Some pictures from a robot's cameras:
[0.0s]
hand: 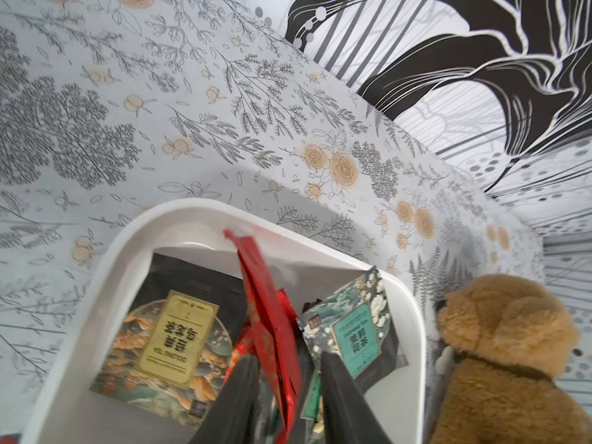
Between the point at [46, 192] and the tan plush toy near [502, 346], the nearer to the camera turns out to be the point at [46, 192].
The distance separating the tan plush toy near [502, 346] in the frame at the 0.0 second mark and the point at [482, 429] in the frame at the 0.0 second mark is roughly 81 mm.
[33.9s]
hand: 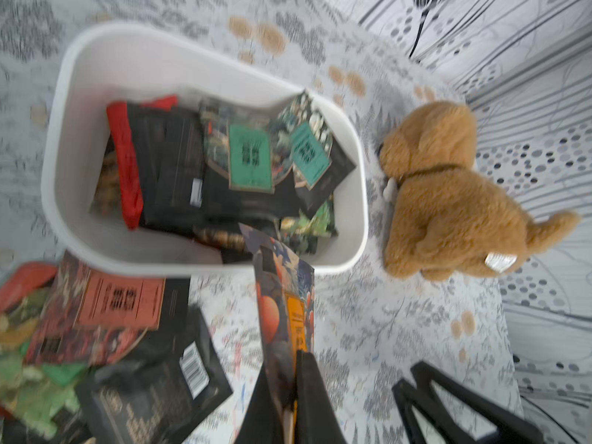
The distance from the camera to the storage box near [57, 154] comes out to 132 mm.
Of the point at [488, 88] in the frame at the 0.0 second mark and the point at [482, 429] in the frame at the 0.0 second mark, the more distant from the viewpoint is the point at [488, 88] in the frame at the 0.0 second mark.
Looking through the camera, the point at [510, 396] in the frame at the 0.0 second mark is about 259 mm away.
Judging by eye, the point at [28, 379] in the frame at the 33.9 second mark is 139 mm from the camera.
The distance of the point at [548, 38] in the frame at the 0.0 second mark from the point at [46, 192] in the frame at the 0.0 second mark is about 461 mm.
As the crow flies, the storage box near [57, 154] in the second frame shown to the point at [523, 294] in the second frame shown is 777 mm.
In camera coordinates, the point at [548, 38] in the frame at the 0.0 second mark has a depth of 262 mm.
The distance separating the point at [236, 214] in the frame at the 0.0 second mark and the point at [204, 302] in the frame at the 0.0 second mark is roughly 65 mm.
